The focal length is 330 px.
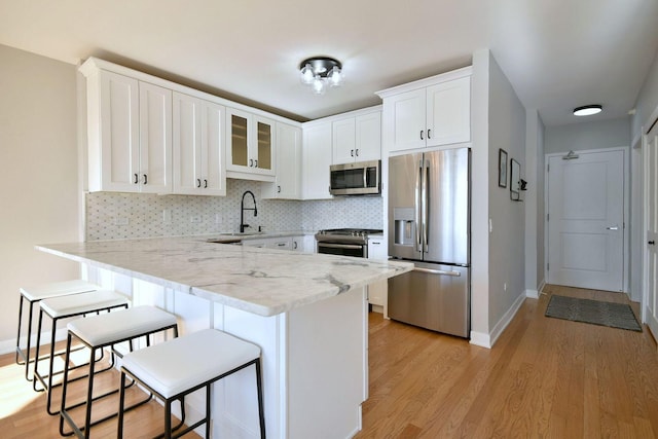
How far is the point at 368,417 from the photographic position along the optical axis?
1.83 metres

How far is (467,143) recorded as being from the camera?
2904 mm

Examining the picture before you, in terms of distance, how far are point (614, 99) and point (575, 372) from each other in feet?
10.8

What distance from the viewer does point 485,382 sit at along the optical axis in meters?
2.22

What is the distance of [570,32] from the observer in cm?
246

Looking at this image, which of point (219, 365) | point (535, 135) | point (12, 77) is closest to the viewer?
point (219, 365)

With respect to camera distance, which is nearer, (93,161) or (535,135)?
(93,161)

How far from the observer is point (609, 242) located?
4.72 metres

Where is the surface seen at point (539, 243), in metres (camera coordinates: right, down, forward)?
(2.87, 0.32, 4.55)

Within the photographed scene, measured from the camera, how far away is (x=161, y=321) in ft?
5.54

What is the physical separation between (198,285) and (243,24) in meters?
2.02

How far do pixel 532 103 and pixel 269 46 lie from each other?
3.27m

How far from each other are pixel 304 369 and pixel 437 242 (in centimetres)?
204

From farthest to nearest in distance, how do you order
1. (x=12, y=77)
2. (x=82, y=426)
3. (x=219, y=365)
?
(x=12, y=77) > (x=82, y=426) > (x=219, y=365)

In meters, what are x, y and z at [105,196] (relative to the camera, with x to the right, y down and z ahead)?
(-2.05, -0.21, 3.06)

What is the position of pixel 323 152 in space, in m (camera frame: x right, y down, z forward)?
(-0.07, -0.87, 4.36)

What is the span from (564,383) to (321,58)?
9.89 ft

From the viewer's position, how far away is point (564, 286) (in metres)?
5.04

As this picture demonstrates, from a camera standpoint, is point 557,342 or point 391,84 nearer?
point 557,342

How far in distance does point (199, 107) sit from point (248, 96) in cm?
65

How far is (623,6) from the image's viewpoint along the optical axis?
2.15m

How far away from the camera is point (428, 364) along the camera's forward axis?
249cm

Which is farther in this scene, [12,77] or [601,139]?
[601,139]
